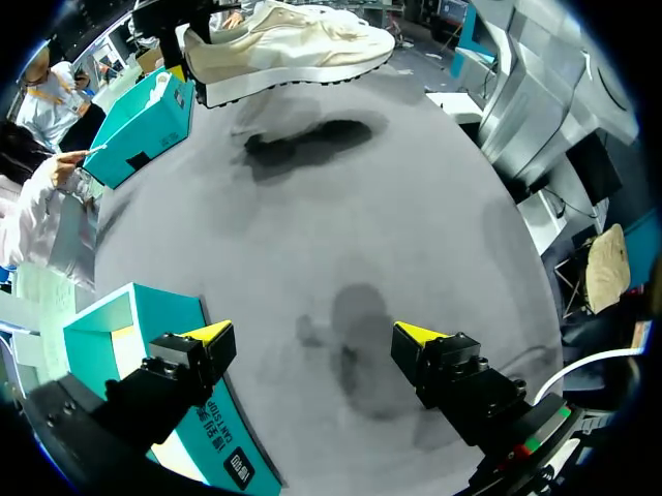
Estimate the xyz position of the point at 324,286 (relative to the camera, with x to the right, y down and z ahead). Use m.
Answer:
(0.000, 0.054, 0.297)

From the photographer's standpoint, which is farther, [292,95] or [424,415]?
[292,95]

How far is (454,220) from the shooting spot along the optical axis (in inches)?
12.47

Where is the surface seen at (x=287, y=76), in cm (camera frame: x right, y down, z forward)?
(-4.6, -21.4, 21.0)

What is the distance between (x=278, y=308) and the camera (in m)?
0.290

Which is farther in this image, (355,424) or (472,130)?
(472,130)

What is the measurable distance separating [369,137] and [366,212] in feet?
0.540

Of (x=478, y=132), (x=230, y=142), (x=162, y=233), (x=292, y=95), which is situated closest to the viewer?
(x=162, y=233)

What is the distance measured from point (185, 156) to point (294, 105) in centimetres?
27.3

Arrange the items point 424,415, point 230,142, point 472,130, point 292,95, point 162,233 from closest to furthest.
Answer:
point 424,415
point 162,233
point 230,142
point 292,95
point 472,130

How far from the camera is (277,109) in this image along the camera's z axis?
41.9 cm

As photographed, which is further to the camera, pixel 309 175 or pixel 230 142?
pixel 230 142

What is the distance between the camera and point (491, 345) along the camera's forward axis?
25.0cm

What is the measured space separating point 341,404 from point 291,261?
218mm

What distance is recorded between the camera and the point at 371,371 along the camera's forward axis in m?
0.258

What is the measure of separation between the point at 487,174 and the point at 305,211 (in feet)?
1.254

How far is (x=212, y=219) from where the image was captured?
33.8cm

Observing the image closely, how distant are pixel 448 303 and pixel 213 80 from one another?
43.8 centimetres

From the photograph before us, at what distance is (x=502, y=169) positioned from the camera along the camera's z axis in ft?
1.840

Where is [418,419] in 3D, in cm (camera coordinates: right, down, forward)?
(14.0, 25.4, 22.7)

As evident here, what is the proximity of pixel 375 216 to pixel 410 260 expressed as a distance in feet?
0.277

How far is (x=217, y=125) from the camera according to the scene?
418mm

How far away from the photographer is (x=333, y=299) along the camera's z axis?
0.955ft
